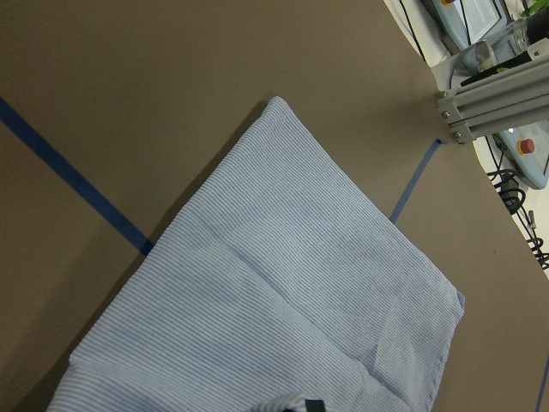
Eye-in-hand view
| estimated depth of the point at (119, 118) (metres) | 0.280 |
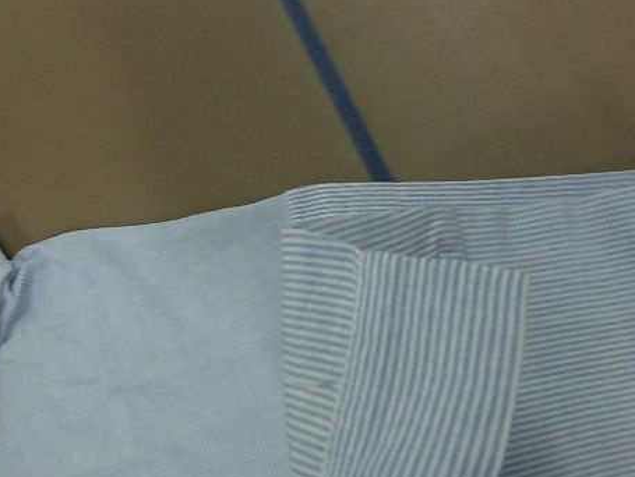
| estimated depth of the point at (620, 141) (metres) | 0.293 |
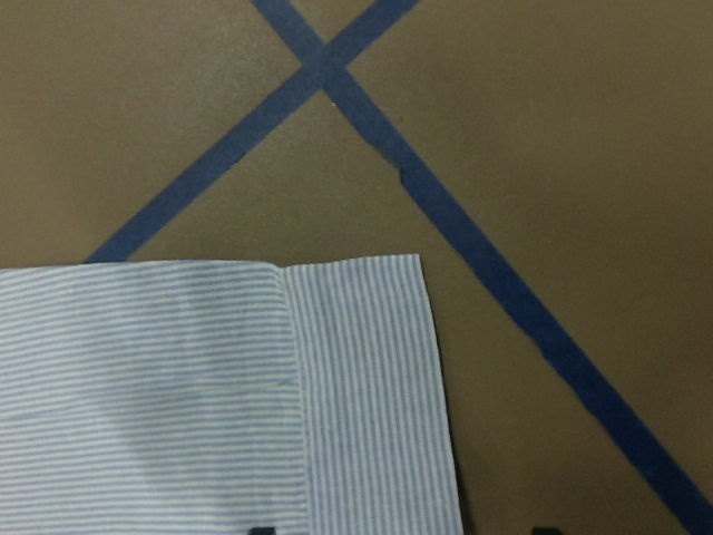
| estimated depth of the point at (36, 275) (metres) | 0.187 |
